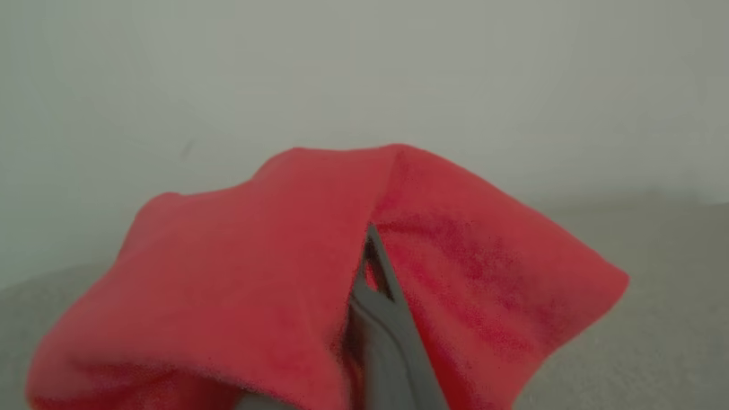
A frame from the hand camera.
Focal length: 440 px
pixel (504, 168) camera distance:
47.7 centimetres.
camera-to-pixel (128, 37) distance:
28.7 centimetres.
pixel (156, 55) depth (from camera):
29.9 centimetres.
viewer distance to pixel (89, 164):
32.5 centimetres.
